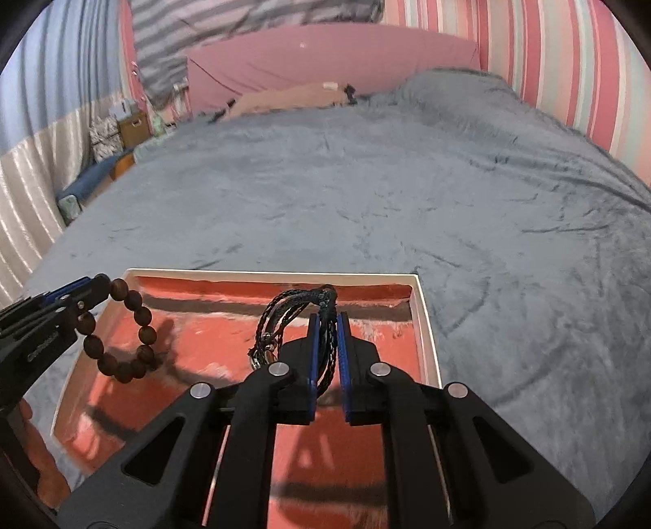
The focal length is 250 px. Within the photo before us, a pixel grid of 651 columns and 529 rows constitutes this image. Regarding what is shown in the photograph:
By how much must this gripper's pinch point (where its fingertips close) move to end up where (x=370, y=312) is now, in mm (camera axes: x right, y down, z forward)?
(41, 13, 98)

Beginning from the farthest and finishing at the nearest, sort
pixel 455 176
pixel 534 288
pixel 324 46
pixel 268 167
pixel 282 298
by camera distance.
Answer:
pixel 324 46, pixel 268 167, pixel 455 176, pixel 534 288, pixel 282 298

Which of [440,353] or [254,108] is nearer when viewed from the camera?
[440,353]

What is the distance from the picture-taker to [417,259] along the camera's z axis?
0.912 feet

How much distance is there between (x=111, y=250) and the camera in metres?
0.34

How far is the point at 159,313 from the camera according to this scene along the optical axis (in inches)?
9.14

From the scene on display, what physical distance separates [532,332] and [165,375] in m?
0.36

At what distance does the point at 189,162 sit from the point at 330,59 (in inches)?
46.39

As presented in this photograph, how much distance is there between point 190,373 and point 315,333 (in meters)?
0.16

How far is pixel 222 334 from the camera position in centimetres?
21.6

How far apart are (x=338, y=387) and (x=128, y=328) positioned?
240 millimetres

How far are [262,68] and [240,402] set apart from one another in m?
1.74

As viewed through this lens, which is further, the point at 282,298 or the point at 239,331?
the point at 239,331

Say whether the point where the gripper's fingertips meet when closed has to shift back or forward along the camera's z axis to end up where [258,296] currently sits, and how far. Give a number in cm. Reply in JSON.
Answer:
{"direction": "forward", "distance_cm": 11.5}

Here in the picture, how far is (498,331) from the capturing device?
193 mm

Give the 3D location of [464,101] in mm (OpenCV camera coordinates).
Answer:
(515, -585, 697)

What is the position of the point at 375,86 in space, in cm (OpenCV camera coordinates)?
(30.7, -105.6, 125.8)

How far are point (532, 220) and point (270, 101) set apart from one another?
4.526 feet

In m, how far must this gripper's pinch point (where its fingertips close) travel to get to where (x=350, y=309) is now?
0.10

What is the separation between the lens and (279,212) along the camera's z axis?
1.198 feet

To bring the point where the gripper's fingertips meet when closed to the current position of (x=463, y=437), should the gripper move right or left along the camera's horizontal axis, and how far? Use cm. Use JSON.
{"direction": "right", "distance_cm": 3.2}

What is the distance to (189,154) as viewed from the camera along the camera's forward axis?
67.8cm

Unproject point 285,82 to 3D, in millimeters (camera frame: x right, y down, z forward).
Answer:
(-253, -1099, 1274)

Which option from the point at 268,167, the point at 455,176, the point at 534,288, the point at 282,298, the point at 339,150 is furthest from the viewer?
the point at 339,150

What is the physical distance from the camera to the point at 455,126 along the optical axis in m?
0.65

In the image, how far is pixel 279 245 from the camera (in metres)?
0.31

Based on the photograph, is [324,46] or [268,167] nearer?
[268,167]
